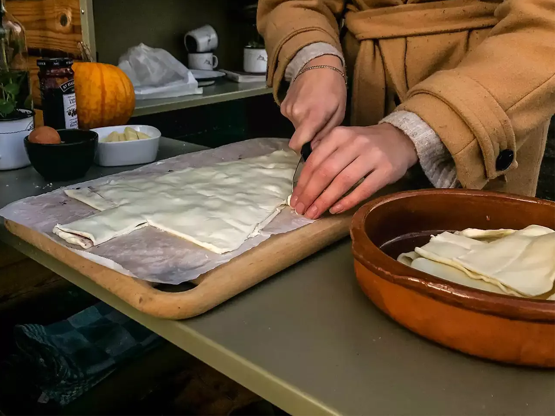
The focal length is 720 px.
the small pumpkin on shelf @ x=101, y=93 z-depth	1158 millimetres.
estimated 3D distance, the parchment paper @ x=152, y=241 to the checkered blanket @ x=80, y=350	521 millimetres.
less depth (the parchment paper vs the checkered blanket)	The parchment paper.
